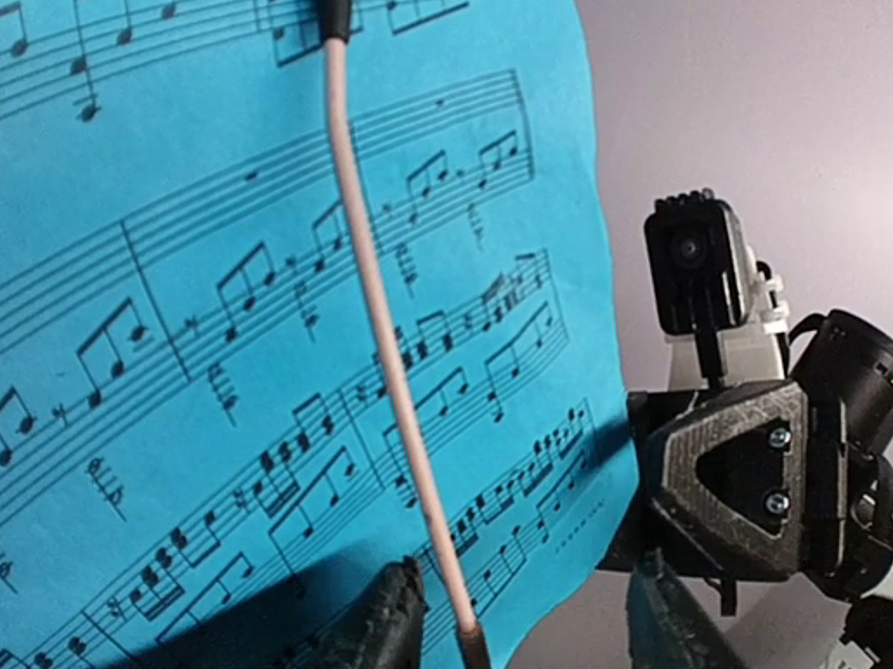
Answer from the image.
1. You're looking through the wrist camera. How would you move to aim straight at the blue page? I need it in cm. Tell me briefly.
Just 5.1 cm to the left and 3.1 cm up.
